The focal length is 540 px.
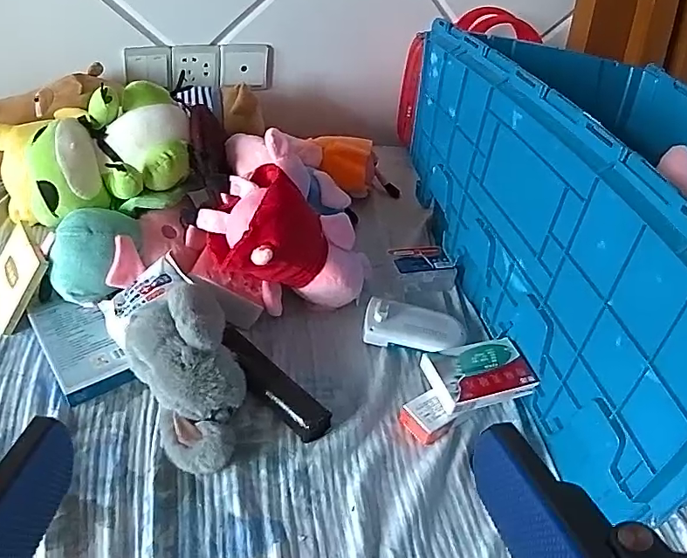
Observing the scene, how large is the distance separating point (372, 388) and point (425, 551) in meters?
0.18

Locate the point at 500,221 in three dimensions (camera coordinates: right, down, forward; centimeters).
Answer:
(15.1, -5.4, 49.6)

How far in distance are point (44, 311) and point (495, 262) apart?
1.587 feet

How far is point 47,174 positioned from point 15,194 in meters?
0.15

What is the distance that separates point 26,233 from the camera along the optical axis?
539mm

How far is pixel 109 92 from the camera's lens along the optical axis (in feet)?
1.78

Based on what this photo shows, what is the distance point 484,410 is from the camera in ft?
1.78

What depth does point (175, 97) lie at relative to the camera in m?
0.79

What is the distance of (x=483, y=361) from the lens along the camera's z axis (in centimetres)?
53.6

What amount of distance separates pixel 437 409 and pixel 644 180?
0.945ft

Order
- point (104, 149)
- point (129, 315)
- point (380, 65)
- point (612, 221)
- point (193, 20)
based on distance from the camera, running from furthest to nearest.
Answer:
1. point (380, 65)
2. point (193, 20)
3. point (104, 149)
4. point (129, 315)
5. point (612, 221)

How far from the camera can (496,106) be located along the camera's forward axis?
488 millimetres

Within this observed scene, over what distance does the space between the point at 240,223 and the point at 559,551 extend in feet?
1.59

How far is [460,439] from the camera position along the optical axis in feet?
1.67

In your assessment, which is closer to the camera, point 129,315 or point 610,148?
point 610,148

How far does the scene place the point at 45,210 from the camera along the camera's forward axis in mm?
538

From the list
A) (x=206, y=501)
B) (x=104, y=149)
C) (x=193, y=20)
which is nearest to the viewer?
(x=206, y=501)

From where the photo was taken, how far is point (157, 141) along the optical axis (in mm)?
563

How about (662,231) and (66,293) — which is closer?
(662,231)

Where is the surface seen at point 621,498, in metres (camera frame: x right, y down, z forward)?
(0.215, 0.161, 0.341)

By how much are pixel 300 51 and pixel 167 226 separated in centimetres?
49.3

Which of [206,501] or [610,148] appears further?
[206,501]

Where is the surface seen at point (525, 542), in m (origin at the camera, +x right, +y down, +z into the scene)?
(0.037, 0.050, 0.091)
